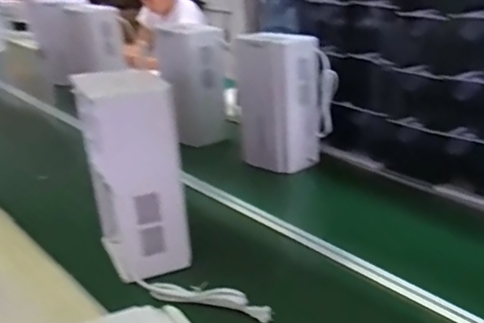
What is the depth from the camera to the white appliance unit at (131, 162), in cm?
108.1
